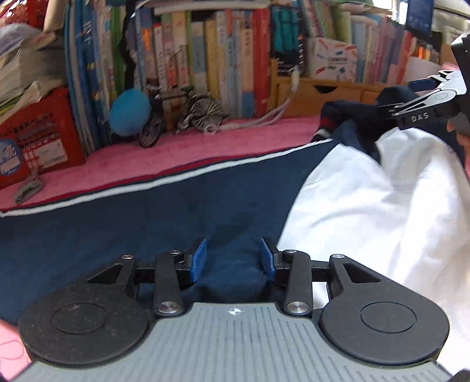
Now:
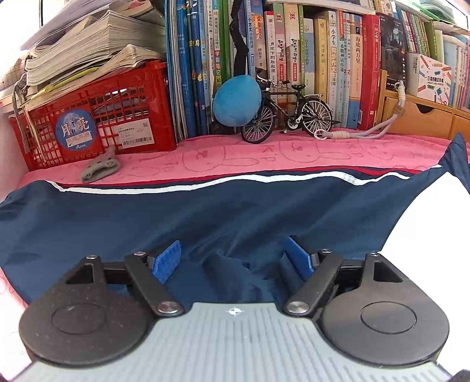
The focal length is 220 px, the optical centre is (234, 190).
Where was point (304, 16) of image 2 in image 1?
[192, 21]
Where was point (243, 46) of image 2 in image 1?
[133, 60]
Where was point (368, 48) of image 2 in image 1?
[258, 40]
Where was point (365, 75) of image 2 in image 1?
[255, 66]
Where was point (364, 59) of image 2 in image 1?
[254, 51]
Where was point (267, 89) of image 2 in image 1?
[157, 96]
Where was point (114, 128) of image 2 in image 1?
[35, 151]
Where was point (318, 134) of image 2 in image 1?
[208, 130]
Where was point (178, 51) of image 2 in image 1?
[78, 76]
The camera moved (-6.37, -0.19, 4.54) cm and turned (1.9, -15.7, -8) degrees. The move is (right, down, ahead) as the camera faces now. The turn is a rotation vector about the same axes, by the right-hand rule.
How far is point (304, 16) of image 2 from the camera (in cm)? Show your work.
Same point in image 1: (192, 21)
Lens distortion: too large to triangulate
Depth by eye ≈ 26.9 cm
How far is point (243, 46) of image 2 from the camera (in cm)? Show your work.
Same point in image 1: (133, 60)
Lens distortion: too large to triangulate
Depth by eye ≈ 26.4 cm
